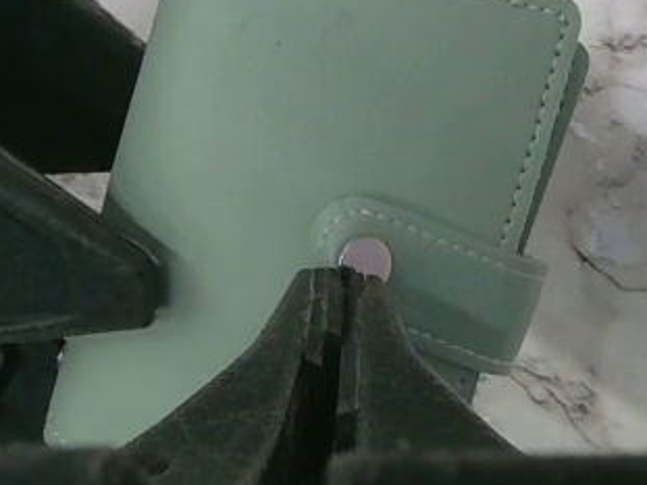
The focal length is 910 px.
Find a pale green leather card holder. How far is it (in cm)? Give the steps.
Position in the image: (325, 111)
Opposite edges: (115, 166), (542, 277)
Size in pixels = sqrt((542 - 115)^2 + (277 - 166)^2) = 441 px
Real size: about 7.7 cm
Depth = focal length * real size / size in pixels = 910 * 7.7 / 441 = 15.9 cm
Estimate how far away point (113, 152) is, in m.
0.214
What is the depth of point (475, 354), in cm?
15.4
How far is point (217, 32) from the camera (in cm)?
15.4
